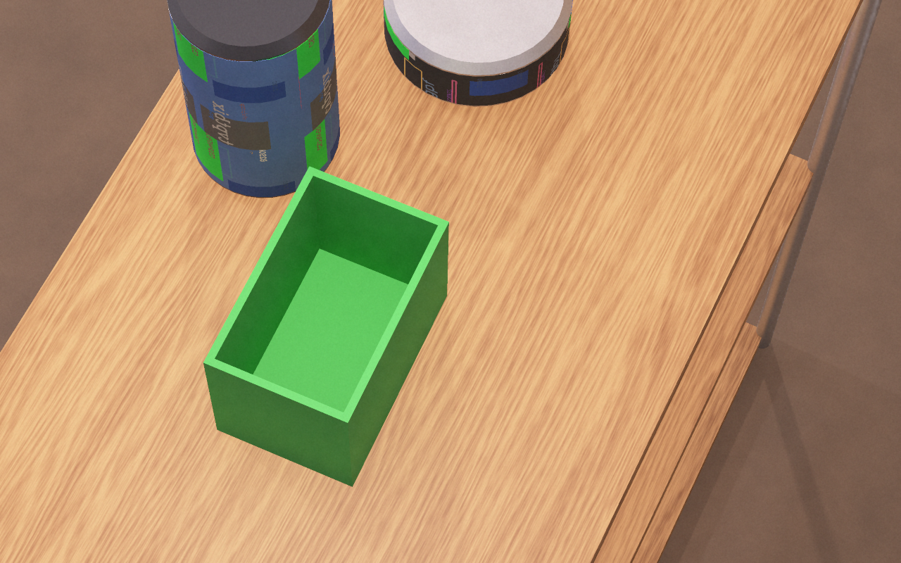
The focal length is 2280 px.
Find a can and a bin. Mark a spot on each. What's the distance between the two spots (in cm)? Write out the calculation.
Can: pixel (258, 89), depth ~ 92.4 cm
Bin: pixel (329, 325), depth ~ 98.0 cm
Offset across the image ~ 10.0 cm
Depth offset = 98.0 - 92.4 = 5.6 cm
Total distance = sqrt(offset across the image**2 + depth offset**2) = sqrt(10.0**2 + 5.6**2) = 11.5 cm
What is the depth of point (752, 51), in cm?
104.8
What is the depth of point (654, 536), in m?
1.399
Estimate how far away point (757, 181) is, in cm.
101.7
